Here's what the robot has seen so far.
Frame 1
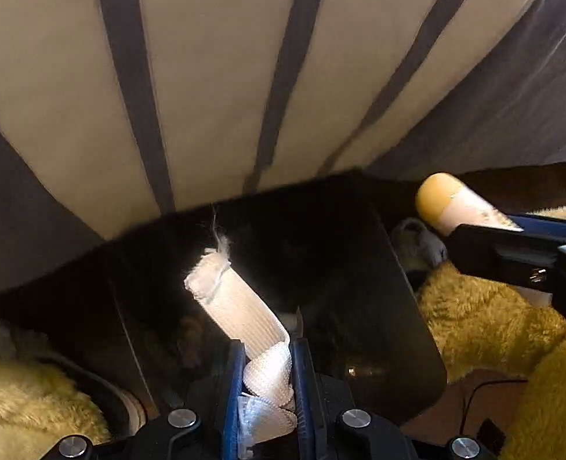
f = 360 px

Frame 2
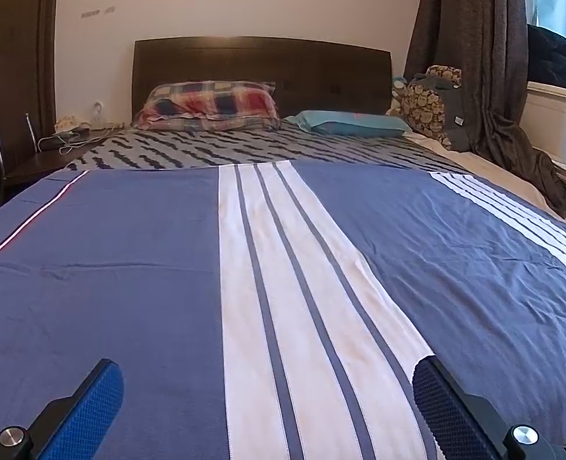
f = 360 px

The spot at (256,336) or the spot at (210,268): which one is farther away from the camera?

the spot at (210,268)

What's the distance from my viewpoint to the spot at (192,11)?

roughly 67 in

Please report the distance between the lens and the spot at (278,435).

roughly 9 in

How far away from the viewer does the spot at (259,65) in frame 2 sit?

roughly 72 in

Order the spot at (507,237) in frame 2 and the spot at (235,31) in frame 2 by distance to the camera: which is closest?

the spot at (507,237) in frame 2

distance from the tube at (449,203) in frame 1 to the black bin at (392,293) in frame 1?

roughly 5 in

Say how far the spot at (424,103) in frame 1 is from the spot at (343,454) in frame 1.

roughly 6 in

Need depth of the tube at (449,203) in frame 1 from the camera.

roughly 5 in

